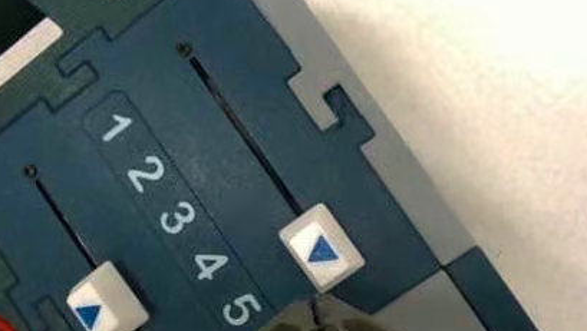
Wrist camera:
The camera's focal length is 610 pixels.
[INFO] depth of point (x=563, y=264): 23.5 cm.
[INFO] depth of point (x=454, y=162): 24.1 cm.
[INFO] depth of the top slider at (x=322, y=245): 14.5 cm.
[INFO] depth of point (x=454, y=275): 15.6 cm.
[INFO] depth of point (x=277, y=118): 16.1 cm.
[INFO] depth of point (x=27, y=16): 19.2 cm.
